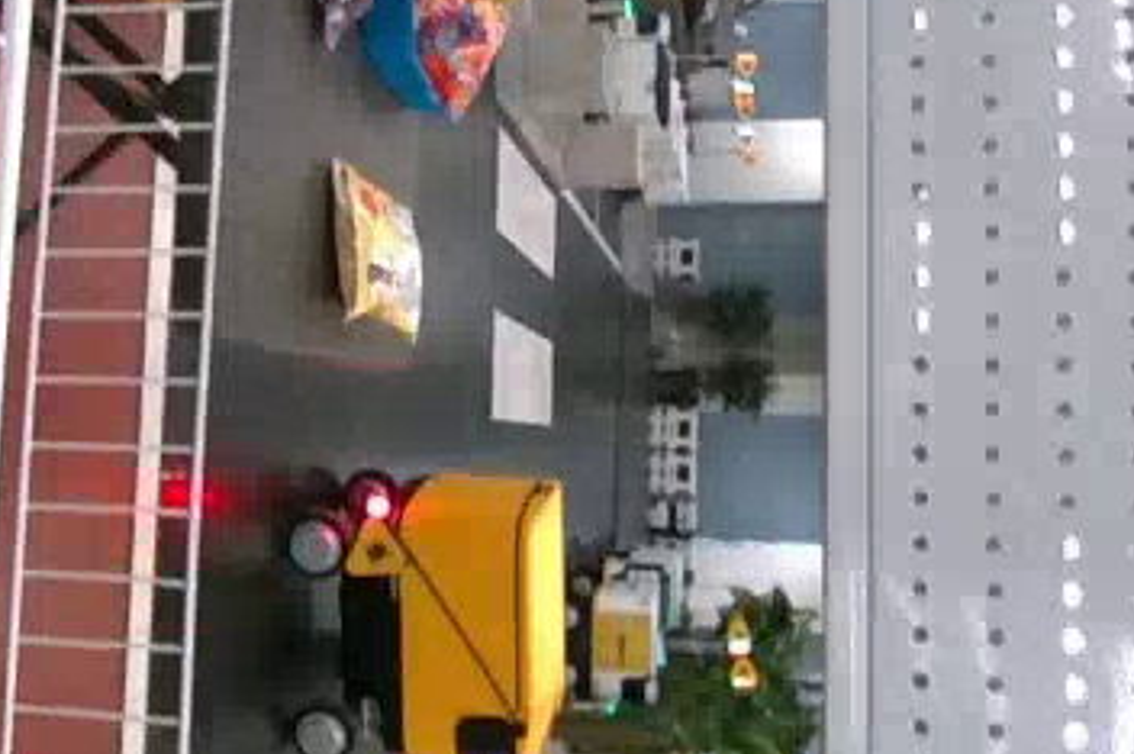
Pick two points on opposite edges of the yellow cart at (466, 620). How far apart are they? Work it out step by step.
Real size ≈ 61.2 cm
Edge pixels: (343, 620), (565, 620)
Size in the image = 565 − 343 = 222 px
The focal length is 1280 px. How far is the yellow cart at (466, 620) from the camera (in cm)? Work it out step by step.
Distance from the camera = focal length × real size ÷ size in the image = 1280 × 61.2 ÷ 222 = 352.9 cm
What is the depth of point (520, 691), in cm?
332.4
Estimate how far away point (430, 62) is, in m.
1.663
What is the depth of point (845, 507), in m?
0.455
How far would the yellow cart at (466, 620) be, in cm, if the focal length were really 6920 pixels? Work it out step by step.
Distance from the camera = focal length × real size ÷ size in the image = 6920 × 61.2 ÷ 222 = 1907.7 cm
